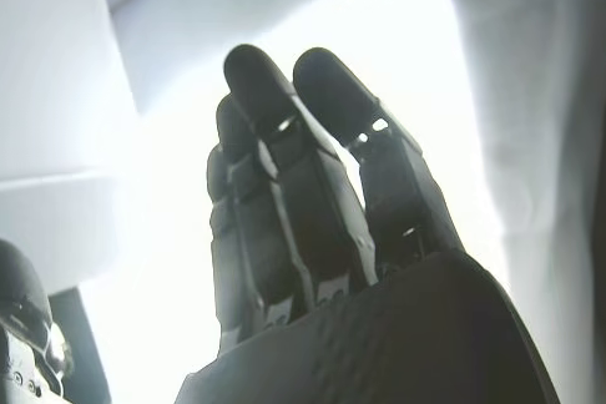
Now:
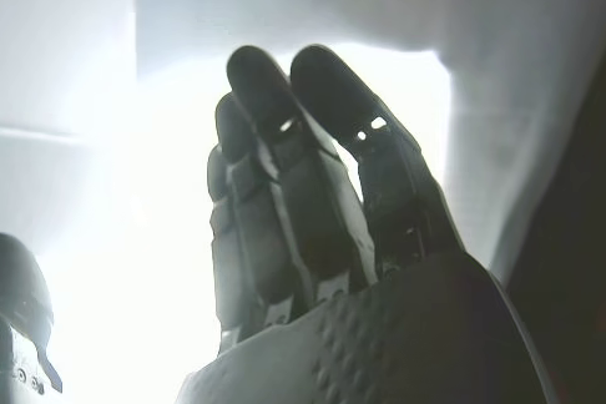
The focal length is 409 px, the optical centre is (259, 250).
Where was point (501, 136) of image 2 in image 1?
[526, 31]
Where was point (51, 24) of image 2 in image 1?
[37, 75]
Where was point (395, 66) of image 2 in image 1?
out of view
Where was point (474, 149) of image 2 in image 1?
[498, 55]
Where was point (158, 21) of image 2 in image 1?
[157, 43]
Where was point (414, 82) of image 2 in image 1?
[411, 8]
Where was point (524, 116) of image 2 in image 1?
[546, 0]
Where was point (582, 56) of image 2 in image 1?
out of view
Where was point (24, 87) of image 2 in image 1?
[27, 139]
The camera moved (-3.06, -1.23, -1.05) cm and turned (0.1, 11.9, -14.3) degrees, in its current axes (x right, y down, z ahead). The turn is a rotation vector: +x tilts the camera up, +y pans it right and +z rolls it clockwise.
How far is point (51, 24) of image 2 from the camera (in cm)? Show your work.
Match in image 1: (37, 75)
Lens distortion: small
With the camera's turn undone = (37, 75) rotated by (-0.1, -11.9, 14.3) degrees = (-26, -16)
Shift in x = -26 - 51 = -77 px
Pixels from centre = -26 - 259 = -285 px
Depth = (focal length * move right - pixels from centre * move ahead) / shift = (409 * (-3.06) - (-285) * (-1.05)) / (-77) = (-1251.54 - 299.25) / (-77) = -1550.79 / (-77) = 20.1 cm
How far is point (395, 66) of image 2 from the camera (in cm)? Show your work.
Match in image 1: out of view, so can't triangulate
Estimated depth ~ 27.5 cm
